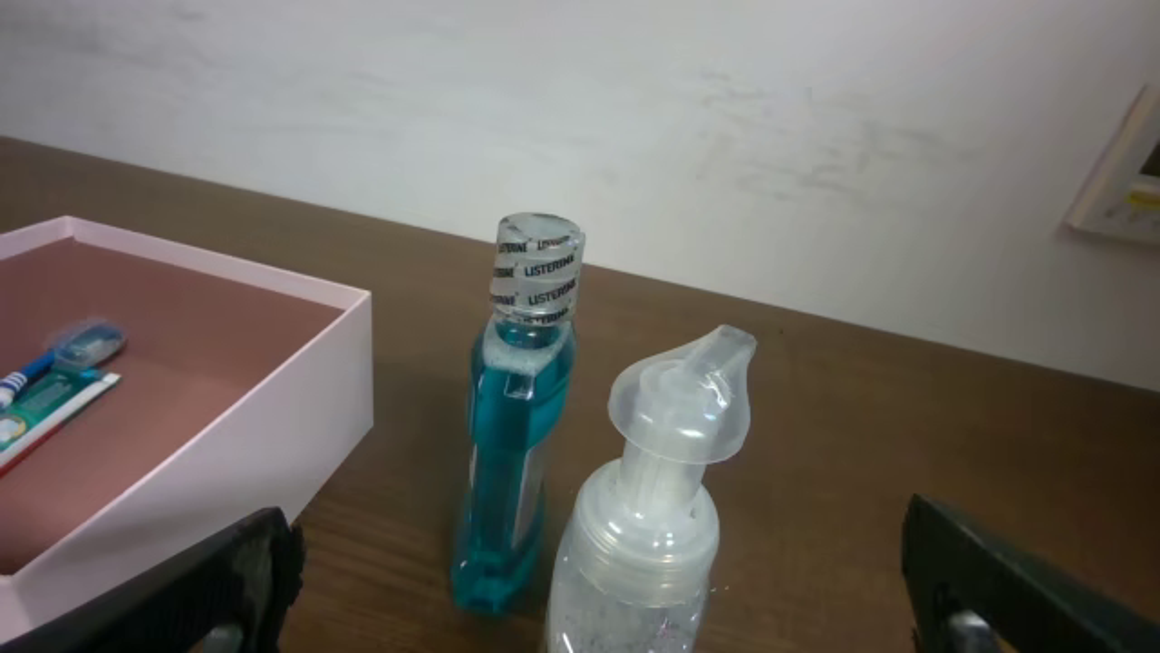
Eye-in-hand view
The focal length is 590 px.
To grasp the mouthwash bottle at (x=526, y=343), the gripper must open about 32 millimeters.
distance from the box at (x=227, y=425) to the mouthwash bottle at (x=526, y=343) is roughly 117 millimeters
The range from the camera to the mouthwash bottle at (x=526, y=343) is 210 millimeters.
